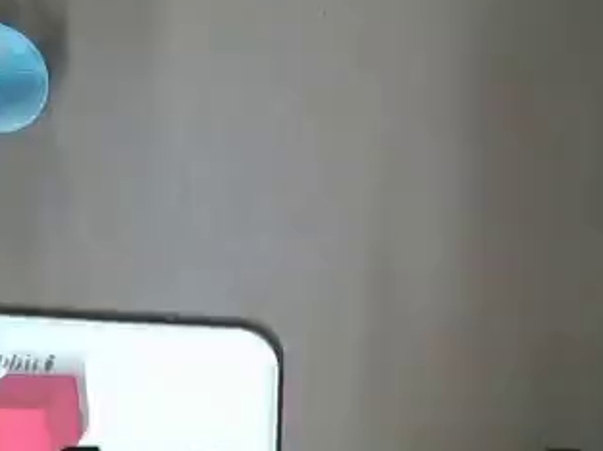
Camera distance of the red block located at (27, 428), in inches? Tell me briefly. 23.4 inches or so.
Please tell me the depth of the spot at (463, 66) as seen from the camera. Use inches. Tell me briefly. Around 21.9 inches.
Could you work out the distance between the spot at (56, 12) and the red block located at (27, 428), in inches? Answer in a sentence. My estimate is 12.5 inches.
